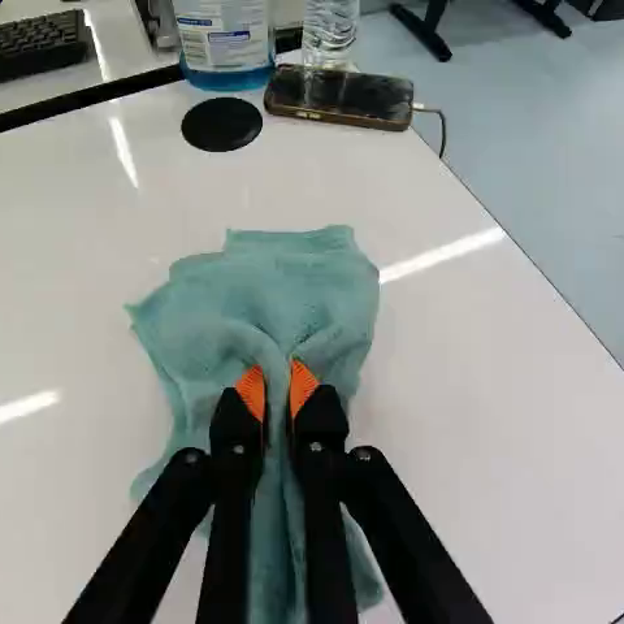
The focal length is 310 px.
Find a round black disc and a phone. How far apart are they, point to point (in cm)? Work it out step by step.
Round black disc: at (220, 124), depth ≈ 34.1 cm
Phone: at (302, 91), depth ≈ 34.7 cm
Gap across the image ≈ 10.0 cm
Depth gap = 34.7 − 34.1 = 0.6 cm
Straight-line distance = √(gap across the image² + depth gap²) = √(10.0² + 0.6²) = 10.0 cm
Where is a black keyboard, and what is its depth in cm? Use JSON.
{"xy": [4, 51], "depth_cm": 35.8}
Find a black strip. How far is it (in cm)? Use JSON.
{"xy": [38, 111], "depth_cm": 35.8}
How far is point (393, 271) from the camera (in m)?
0.268
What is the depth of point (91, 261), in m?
0.274
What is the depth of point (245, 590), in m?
0.082
